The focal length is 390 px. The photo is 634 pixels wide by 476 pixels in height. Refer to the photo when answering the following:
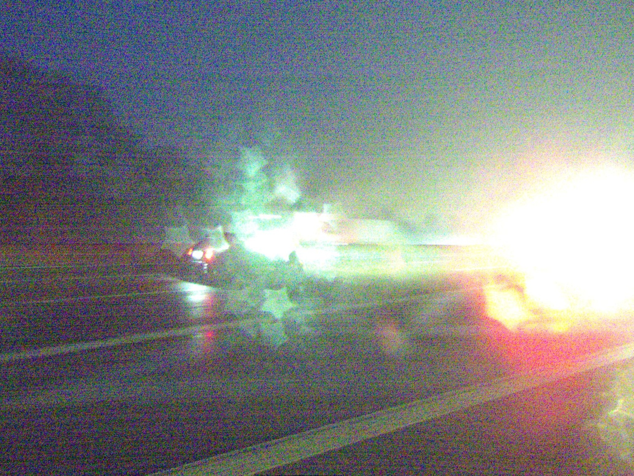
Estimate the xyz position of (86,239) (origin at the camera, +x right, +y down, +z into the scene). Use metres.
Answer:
(-10.93, 0.08, 18.20)

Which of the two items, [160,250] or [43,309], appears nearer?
[43,309]

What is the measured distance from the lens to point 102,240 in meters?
16.1

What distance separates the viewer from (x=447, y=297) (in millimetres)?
9642

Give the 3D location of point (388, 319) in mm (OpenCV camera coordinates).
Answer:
(1292, 1404, 7042)

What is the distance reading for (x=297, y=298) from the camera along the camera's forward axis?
29.5 feet

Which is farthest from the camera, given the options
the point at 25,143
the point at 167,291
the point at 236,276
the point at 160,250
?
the point at 236,276

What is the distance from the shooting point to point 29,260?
46.9 feet

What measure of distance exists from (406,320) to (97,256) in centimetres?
1393

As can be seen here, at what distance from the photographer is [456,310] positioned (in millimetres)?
8020

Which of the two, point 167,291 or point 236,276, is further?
point 236,276

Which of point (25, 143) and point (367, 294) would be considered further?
point (367, 294)

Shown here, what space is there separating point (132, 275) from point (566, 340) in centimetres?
1041

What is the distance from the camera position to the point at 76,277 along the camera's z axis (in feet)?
35.7

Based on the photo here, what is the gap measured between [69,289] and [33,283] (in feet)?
5.12

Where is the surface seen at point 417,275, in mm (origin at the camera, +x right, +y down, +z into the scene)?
(3724, 1361, 14617)

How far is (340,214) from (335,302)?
3540 centimetres

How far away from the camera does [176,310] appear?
7.17 metres

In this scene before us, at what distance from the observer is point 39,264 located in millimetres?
14264

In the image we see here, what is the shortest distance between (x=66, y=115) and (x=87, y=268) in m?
14.0

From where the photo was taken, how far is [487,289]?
36.9 feet

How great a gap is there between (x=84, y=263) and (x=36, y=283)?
619 centimetres

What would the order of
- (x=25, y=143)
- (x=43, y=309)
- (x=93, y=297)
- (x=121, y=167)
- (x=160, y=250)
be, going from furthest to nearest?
(x=160, y=250) → (x=93, y=297) → (x=43, y=309) → (x=25, y=143) → (x=121, y=167)
